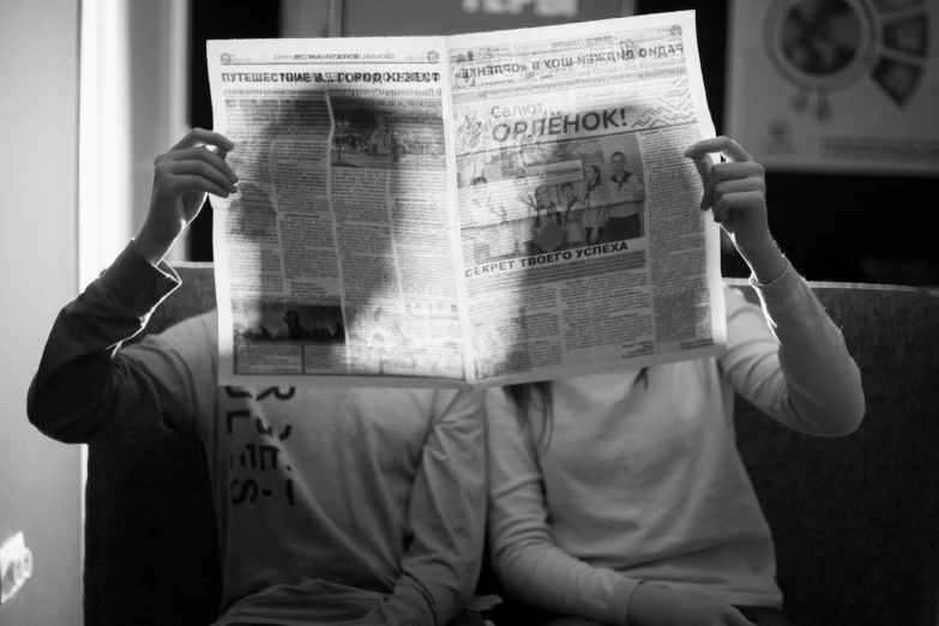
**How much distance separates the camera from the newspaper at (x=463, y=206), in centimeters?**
154 centimeters

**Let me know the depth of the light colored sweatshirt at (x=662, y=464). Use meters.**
1.73 meters

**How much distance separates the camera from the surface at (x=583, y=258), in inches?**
61 inches

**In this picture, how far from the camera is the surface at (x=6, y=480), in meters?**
1.88 meters

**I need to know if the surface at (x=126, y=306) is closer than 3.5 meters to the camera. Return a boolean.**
true

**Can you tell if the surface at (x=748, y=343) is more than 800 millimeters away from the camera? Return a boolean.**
true

